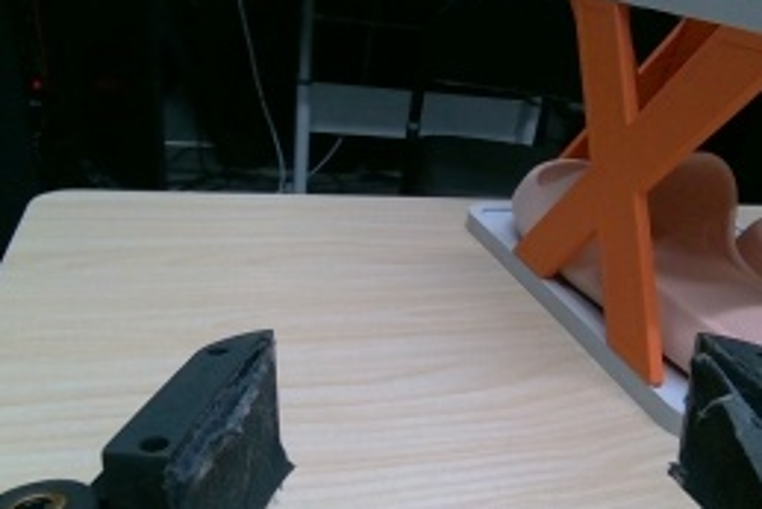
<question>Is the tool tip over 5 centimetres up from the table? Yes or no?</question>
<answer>Yes.</answer>
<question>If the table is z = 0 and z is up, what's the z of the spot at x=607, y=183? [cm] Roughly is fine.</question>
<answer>8 centimetres.</answer>
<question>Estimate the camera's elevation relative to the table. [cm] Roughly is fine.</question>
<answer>17 centimetres.</answer>
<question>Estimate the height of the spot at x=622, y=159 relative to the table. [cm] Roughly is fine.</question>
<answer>10 centimetres.</answer>
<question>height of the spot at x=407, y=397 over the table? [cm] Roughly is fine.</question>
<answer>0 centimetres.</answer>
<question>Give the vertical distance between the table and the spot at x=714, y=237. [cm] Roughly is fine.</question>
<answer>5 centimetres.</answer>
